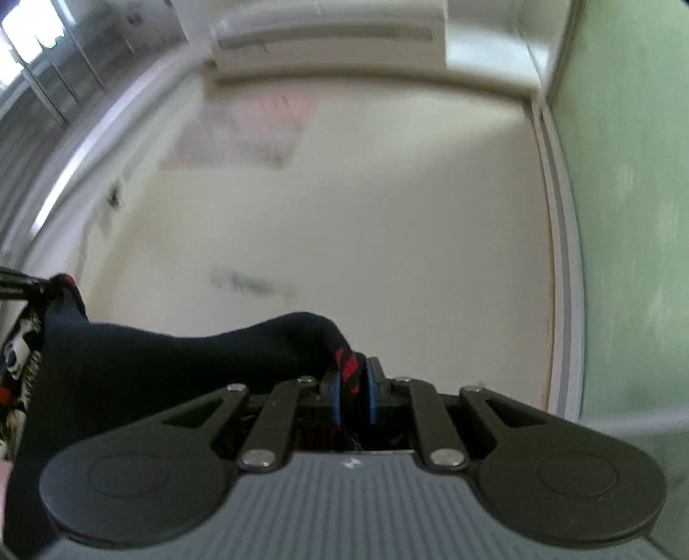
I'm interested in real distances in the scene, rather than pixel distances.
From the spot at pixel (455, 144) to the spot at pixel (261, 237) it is 22.3 in.
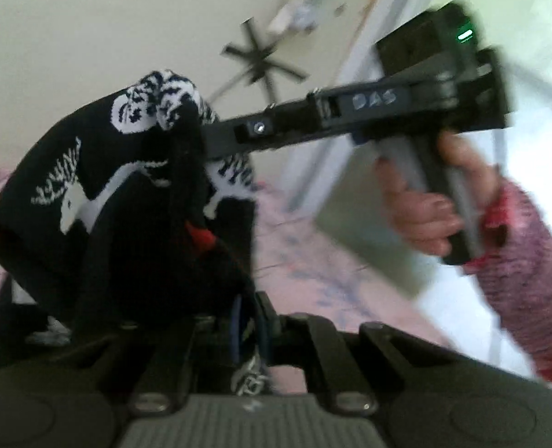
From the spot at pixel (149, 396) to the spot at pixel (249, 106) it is 22.6 in.
